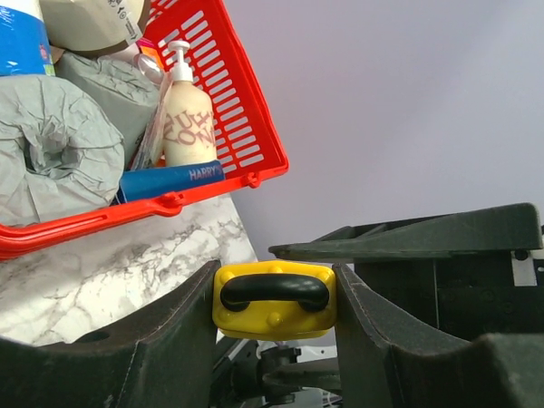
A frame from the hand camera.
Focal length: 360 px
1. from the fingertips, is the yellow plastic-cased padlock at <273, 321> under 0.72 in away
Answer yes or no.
no
